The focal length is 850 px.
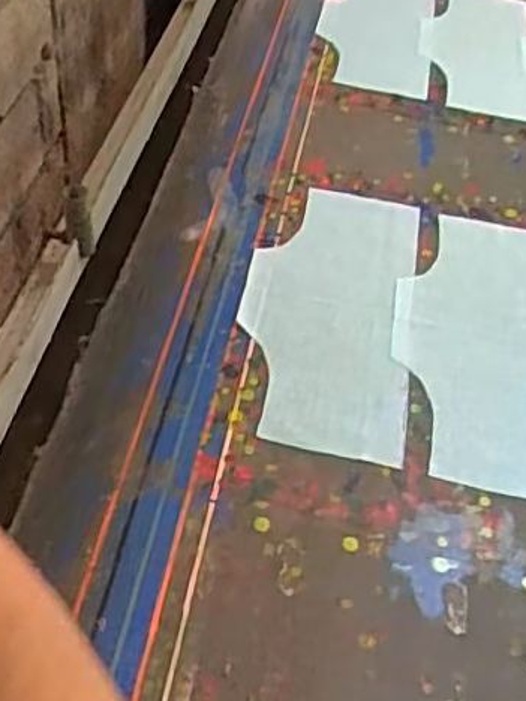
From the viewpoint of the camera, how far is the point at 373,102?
0.927 meters

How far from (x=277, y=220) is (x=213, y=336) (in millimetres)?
159

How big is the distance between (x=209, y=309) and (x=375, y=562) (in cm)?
23.5

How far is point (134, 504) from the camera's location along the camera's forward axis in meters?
0.554

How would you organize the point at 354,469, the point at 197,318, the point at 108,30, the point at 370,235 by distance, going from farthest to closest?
the point at 108,30
the point at 370,235
the point at 197,318
the point at 354,469

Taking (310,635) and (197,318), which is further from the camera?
(197,318)

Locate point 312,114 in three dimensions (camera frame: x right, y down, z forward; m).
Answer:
(0.053, -0.250, 0.881)

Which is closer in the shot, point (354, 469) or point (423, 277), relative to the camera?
point (354, 469)

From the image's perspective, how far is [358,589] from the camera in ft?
1.749

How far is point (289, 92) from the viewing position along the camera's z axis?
2.950 feet

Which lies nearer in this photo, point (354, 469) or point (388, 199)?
point (354, 469)

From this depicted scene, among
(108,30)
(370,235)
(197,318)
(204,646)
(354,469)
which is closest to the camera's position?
(204,646)

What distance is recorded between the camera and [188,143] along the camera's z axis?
0.825 meters

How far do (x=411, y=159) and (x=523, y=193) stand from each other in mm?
116

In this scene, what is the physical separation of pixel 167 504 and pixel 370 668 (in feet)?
0.518

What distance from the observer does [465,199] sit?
32.04 inches

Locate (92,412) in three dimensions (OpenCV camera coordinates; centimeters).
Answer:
(-12.1, 4.4, 59.9)

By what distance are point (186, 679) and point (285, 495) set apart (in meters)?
0.133

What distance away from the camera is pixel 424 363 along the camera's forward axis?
0.656m

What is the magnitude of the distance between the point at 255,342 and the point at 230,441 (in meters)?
0.094

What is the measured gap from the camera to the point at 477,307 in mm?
707

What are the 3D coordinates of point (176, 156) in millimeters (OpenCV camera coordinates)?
(-86, -191, 818)

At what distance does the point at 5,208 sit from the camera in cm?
162.0
